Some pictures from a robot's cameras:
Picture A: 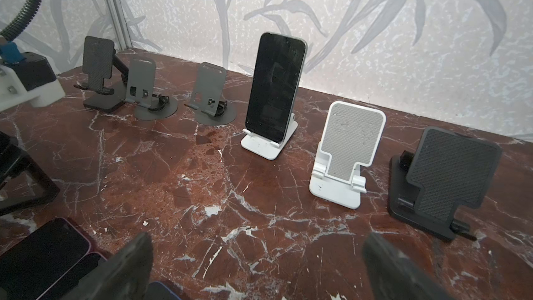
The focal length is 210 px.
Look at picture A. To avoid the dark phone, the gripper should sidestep right.
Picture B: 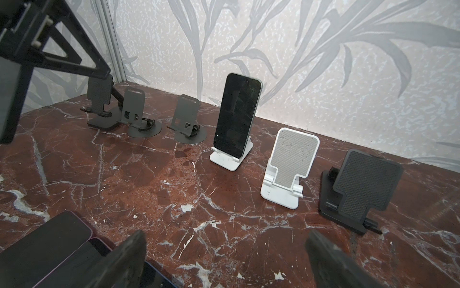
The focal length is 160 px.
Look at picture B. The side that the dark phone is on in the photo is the left.
